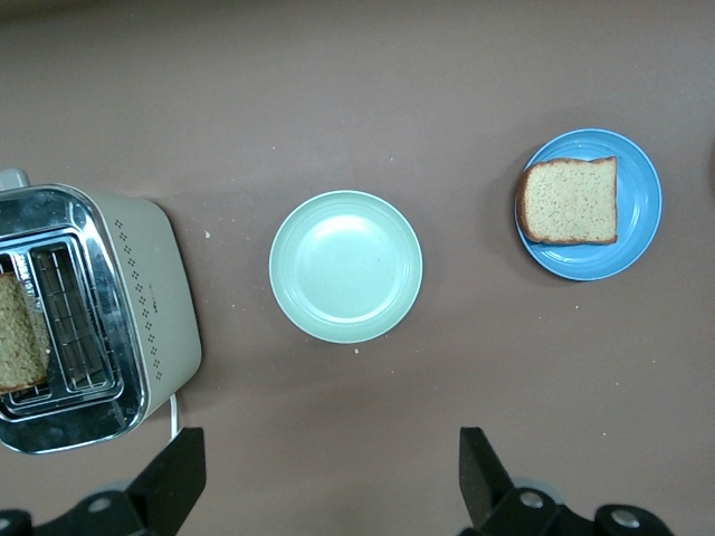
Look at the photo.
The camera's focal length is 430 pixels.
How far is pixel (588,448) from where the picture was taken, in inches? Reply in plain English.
Pixel (588,448) is at a depth of 24.3 inches.

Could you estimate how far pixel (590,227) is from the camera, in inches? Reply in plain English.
Relative to the camera, pixel (590,227) sits at a depth of 21.9 inches.

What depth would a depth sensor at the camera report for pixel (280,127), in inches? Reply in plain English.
From the lens, pixel (280,127) is about 22.3 inches away.

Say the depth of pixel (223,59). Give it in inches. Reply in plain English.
Pixel (223,59) has a depth from the camera of 21.8 inches.

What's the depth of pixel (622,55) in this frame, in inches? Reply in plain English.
The estimated depth of pixel (622,55) from the camera is 22.4 inches.

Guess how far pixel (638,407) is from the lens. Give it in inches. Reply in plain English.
The range from the camera to pixel (638,407) is 24.2 inches.

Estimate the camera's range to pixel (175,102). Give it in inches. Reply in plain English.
The camera sees pixel (175,102) at a depth of 22.0 inches.

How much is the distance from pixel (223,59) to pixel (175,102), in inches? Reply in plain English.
As the crow flies, pixel (223,59) to pixel (175,102) is 3.3 inches.

